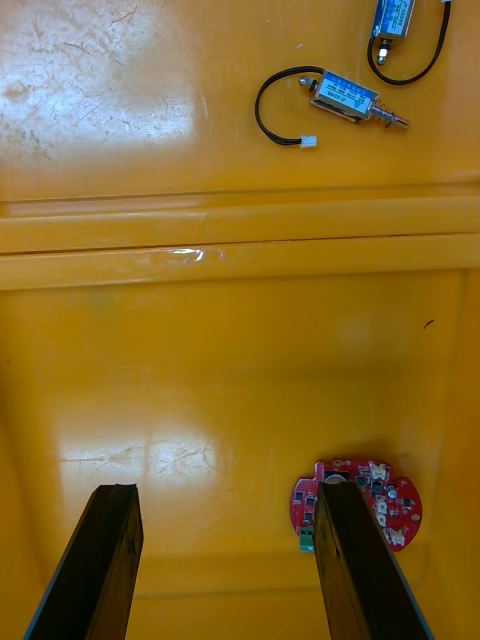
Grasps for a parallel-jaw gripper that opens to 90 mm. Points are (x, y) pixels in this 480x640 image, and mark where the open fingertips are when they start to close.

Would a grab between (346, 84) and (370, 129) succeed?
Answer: No

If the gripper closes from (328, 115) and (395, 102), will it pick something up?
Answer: No

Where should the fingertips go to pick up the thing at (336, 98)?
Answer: [[347, 142], [376, 74]]

